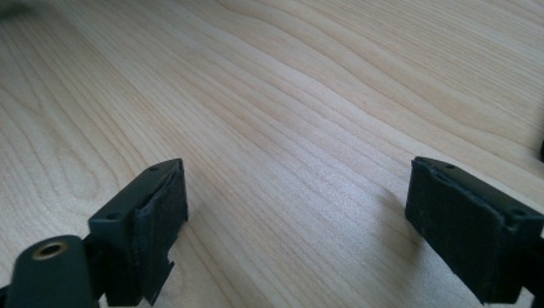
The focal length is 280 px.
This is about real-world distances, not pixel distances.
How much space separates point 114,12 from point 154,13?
23 mm

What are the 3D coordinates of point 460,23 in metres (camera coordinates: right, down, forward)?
(0.104, -0.072, 0.153)

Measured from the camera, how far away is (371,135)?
0.387ft

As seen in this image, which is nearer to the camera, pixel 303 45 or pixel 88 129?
pixel 88 129

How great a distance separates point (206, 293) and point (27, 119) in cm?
10.9

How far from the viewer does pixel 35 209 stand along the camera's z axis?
0.333 feet

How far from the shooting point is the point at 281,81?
0.434ft

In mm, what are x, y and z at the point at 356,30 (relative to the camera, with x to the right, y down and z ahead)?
(46, -67, 150)

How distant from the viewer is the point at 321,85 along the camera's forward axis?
131 millimetres

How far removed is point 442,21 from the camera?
154mm

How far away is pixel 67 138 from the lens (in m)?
0.116

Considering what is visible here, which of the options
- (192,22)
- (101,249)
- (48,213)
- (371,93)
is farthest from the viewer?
(192,22)

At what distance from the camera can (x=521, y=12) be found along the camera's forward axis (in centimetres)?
15.8

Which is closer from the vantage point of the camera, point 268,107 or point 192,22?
point 268,107

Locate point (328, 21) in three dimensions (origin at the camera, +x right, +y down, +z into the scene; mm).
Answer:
(31, -73, 154)

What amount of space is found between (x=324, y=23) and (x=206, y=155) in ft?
0.324

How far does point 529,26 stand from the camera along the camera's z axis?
15.2cm

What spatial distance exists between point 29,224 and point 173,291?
59 millimetres

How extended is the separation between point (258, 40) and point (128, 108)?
7.2cm

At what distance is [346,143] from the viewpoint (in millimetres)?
116

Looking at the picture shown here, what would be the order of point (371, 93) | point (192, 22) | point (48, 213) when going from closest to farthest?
point (48, 213) → point (371, 93) → point (192, 22)

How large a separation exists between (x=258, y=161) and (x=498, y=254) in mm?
77
